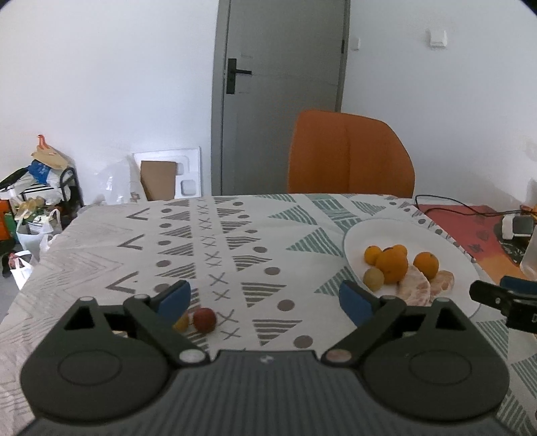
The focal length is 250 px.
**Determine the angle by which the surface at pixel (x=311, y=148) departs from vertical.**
28 degrees

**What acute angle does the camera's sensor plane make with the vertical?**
30 degrees

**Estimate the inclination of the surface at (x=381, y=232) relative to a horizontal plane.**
35 degrees

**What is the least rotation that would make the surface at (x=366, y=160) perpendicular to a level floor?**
20 degrees

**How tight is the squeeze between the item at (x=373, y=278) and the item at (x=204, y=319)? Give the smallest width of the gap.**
0.165 m

